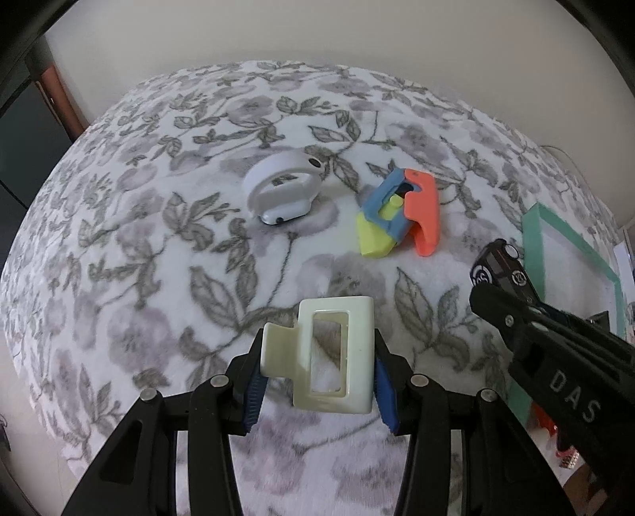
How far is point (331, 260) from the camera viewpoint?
0.568 ft

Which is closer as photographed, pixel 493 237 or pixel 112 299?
pixel 112 299

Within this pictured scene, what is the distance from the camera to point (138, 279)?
0.551 feet

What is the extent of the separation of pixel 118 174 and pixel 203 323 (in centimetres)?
25.4

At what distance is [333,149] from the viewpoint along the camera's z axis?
209mm

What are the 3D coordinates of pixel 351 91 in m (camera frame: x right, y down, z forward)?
(0.049, -0.251, 0.267)

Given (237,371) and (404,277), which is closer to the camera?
(237,371)

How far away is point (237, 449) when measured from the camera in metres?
0.124

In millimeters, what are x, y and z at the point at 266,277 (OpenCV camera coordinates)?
(-35, 3, 169)

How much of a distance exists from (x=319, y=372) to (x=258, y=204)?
12.8 cm

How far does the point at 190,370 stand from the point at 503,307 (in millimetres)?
192

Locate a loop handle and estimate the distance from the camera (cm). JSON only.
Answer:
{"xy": [283, 188], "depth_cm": 18.5}

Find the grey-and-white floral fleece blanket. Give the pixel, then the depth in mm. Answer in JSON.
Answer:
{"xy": [158, 257], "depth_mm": 175}

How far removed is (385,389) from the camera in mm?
78

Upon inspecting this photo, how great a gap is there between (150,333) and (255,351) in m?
0.118

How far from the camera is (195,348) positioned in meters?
0.149

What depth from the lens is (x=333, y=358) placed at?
14.9 cm

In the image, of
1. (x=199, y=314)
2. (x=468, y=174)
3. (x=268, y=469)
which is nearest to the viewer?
(x=268, y=469)

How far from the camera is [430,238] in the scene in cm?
15.7
